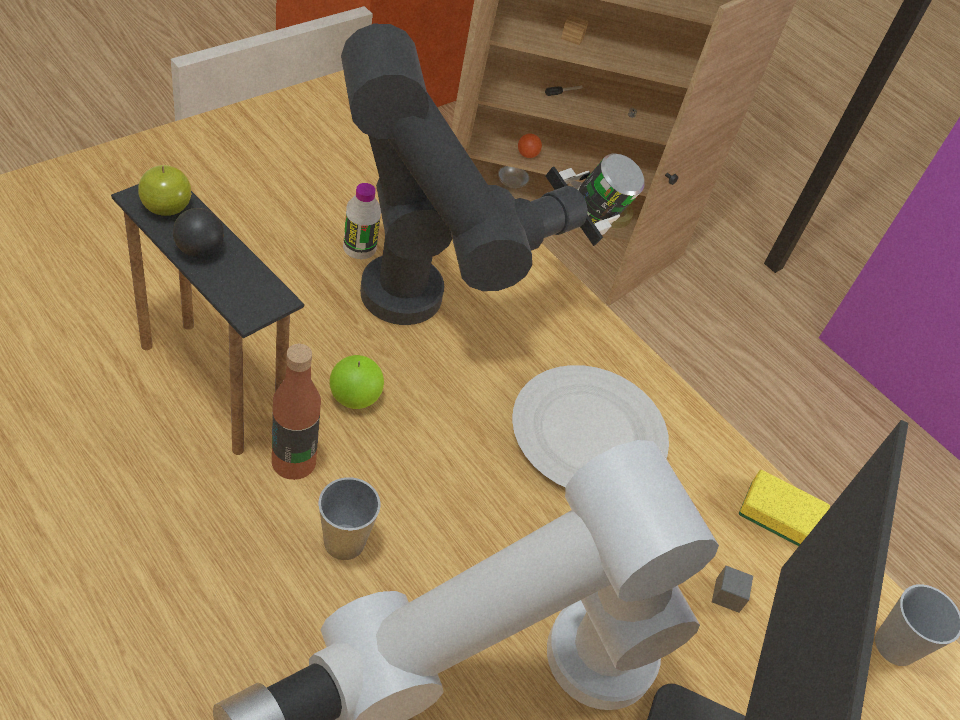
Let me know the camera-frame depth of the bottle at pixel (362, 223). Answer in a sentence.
The depth is 1.61 metres.
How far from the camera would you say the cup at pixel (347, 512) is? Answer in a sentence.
It's about 1.33 metres away.
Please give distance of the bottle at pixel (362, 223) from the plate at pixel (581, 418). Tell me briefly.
0.46 metres
